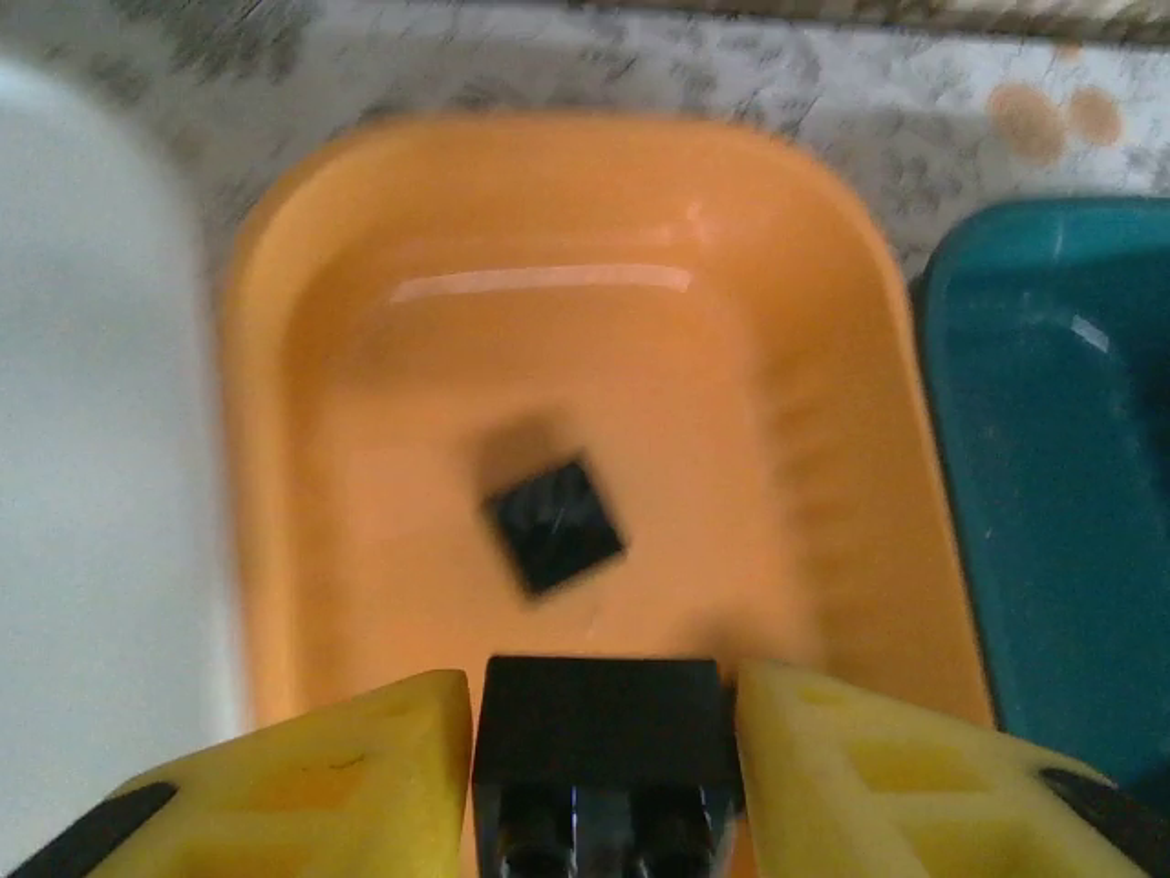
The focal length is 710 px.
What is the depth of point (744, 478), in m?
0.23
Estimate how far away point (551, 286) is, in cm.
22.3
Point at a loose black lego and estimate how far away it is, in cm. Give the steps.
Pixel: (553, 525)
Endpoints: (529, 477), (578, 575)
Size in the image = √((578 − 529)² + (575 − 477)²) = 110 px
Physical size ≈ 3.1 cm
Distance from the camera = focal length × physical size / size in the image = 710 × 3.1 / 110 = 20.0 cm
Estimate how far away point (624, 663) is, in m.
0.09
